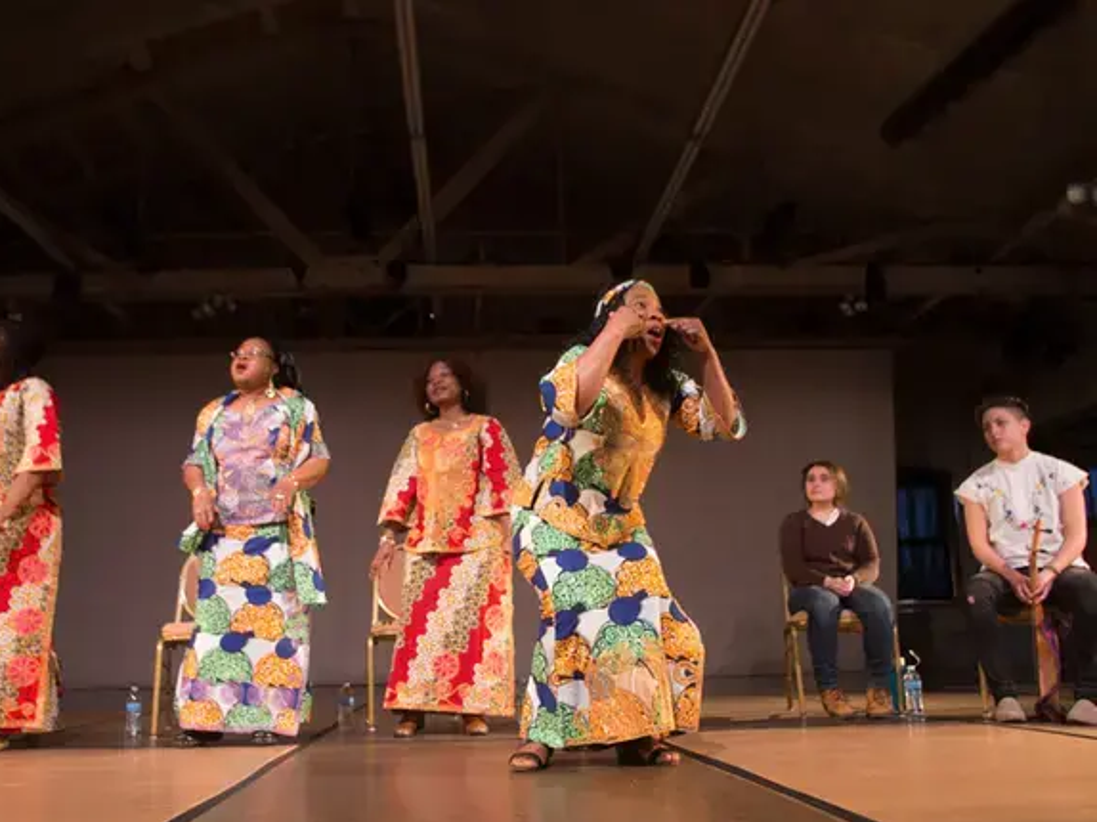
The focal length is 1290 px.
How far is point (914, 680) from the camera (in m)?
5.316
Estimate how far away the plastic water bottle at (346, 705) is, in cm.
568.0
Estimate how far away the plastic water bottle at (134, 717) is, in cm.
461.3
